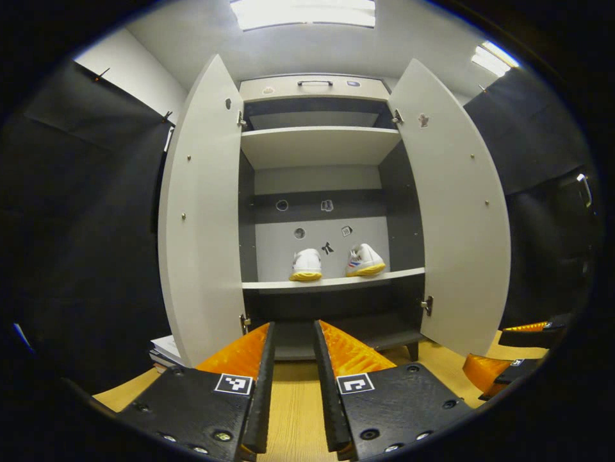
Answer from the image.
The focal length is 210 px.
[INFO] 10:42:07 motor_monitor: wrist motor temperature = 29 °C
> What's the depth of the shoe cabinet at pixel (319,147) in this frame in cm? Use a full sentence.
From the lens, the shoe cabinet at pixel (319,147) is about 58.7 cm away.
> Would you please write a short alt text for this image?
A wide-angle view from a robot gripper facing an open white cabinet with a pair of white shoes on a shelf.
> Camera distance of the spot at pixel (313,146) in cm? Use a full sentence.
Seen from the camera, the spot at pixel (313,146) lies at a depth of 57.7 cm.
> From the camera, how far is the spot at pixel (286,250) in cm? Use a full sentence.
The estimated depth of the spot at pixel (286,250) from the camera is 71.2 cm.
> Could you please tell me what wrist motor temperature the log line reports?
The log line reports a wrist motor temperature of 29 °C.
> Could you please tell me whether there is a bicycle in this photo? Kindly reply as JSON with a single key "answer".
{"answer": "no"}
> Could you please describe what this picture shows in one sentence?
The picture shows a white cabinet with its doors open and two white shoes on a shelf inside, seen past black and orange gripper fingers in the foreground.
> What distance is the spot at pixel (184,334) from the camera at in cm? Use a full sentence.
The spot at pixel (184,334) appears at a camera distance of 18.2 cm.
